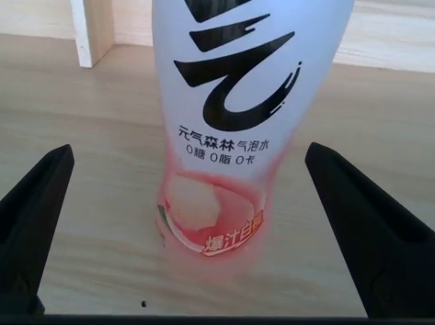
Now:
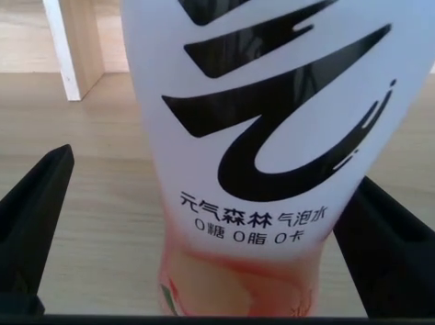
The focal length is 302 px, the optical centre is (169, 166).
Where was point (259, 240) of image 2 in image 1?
[226, 161]
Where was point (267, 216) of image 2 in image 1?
[231, 142]
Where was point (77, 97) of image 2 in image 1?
[89, 64]
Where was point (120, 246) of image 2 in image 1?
[123, 189]
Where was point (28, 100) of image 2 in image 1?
[43, 63]
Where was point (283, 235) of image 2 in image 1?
[241, 158]
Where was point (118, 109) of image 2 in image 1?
[125, 79]
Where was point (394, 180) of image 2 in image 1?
[355, 158]
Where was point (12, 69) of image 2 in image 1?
[27, 32]
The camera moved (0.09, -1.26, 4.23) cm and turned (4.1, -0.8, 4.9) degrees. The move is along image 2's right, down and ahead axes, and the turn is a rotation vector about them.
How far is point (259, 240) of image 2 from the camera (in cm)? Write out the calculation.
In image 1: (226, 161)
Lens distortion: small
Without the rotation = (226, 161) rotated by (-4.1, 0.8, -4.9) degrees = (231, 178)
Disparity in y = 178 - 240 = -62 px
Pixels from centre = 178 - 166 = 12 px
Depth = (focal length * move down - pixels from centre * move ahead) / disparity = (302 * (-1.26) - 12 * 4.23) / (-62) = (-380.52 - 50.76) / (-62) = -431.28 / (-62) = 7.0 cm
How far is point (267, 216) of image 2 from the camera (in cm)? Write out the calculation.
In image 1: (231, 142)
Lens distortion: small
Without the rotation = (231, 142) rotated by (-4.1, 0.8, -4.9) degrees = (234, 158)
Disparity in y = 158 - 216 = -58 px
Pixels from centre = 158 - 166 = -8 px
Depth = (focal length * move down - pixels from centre * move ahead) / disparity = (302 * (-1.26) - (-8) * 4.23) / (-58) = (-380.52 - (-33.84)) / (-58) = -346.68 / (-58) = 6.0 cm
